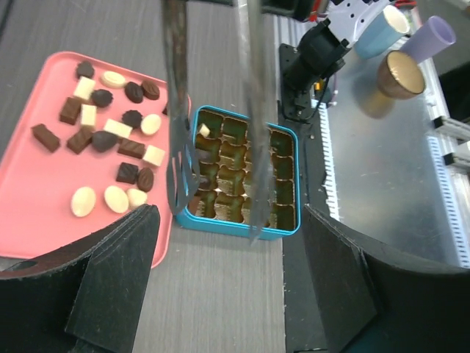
1. Say left or right: where is the gripper relative to the teal box at (220, 227) in the picture?
Right.
2. Which side of the image would the teal box at (220, 227) move toward on its way to the pink tray at (29, 213), the left or the right?
Left.
